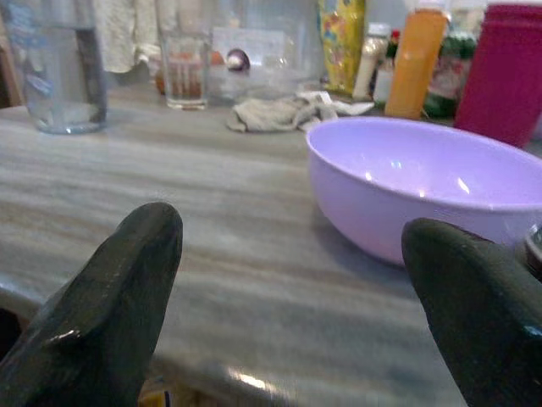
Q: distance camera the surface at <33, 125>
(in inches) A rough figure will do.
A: It's 15 inches away.
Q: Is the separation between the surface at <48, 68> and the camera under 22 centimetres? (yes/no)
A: No
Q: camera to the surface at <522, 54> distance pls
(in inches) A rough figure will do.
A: The surface at <522, 54> sits about 14 inches away.
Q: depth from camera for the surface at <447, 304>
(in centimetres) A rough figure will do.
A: I'd say 8 centimetres.
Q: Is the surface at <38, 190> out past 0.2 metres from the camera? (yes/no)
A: Yes
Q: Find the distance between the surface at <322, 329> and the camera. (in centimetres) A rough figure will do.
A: It's about 16 centimetres away.
